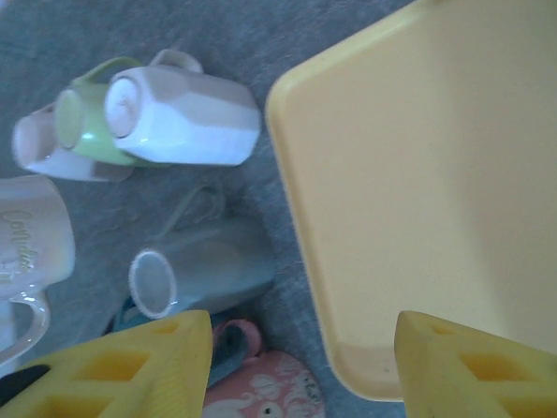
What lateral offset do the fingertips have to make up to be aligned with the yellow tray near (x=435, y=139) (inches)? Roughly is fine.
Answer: For the yellow tray near (x=435, y=139): 4 inches to the right.
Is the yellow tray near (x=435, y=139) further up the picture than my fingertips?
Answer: Yes.
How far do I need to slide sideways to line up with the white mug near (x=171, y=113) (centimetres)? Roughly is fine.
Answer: It comes to 10 centimetres to the left.
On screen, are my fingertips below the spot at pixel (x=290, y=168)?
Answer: Yes.
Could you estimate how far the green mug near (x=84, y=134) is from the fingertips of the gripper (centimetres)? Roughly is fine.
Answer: approx 30 centimetres
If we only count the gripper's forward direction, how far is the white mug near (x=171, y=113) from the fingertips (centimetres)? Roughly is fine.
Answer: It's 19 centimetres.
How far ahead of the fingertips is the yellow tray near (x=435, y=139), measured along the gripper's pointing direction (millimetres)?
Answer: The yellow tray near (x=435, y=139): 178 millimetres.
